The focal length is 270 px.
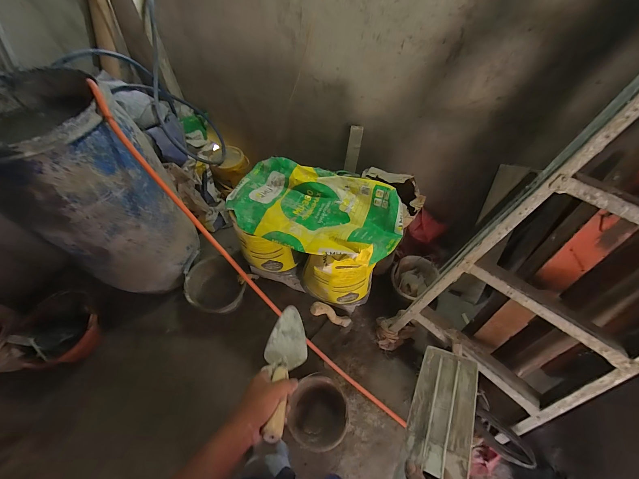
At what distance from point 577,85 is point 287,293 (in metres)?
1.40

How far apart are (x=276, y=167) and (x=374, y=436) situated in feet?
3.96

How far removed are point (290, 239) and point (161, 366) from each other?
102.7 cm

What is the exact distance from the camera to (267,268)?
129.4 cm

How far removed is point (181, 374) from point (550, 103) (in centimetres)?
191.3

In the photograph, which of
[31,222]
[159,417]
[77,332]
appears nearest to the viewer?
[31,222]

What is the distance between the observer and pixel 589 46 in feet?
2.56

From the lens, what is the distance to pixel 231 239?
173.5 cm

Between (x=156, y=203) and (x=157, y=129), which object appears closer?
(x=156, y=203)

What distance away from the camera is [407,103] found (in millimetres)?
1102

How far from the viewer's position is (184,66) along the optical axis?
1.41 meters

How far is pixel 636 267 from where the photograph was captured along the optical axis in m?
0.73

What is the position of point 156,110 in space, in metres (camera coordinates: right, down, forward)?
(-0.733, -0.582, 1.211)

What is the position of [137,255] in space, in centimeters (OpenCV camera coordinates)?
(-73.3, 6.4, 108.1)

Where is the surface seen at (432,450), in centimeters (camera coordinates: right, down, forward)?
(18.5, 34.6, 44.0)

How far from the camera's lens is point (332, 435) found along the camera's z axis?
3.444ft

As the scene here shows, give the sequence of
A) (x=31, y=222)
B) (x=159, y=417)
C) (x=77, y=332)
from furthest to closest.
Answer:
(x=159, y=417), (x=77, y=332), (x=31, y=222)

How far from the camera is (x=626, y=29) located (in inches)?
28.44

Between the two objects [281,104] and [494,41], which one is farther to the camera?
[281,104]

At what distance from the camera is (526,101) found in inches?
37.68

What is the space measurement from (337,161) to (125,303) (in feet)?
4.52

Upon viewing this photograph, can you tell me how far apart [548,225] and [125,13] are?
2118mm

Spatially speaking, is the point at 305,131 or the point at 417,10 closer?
the point at 417,10
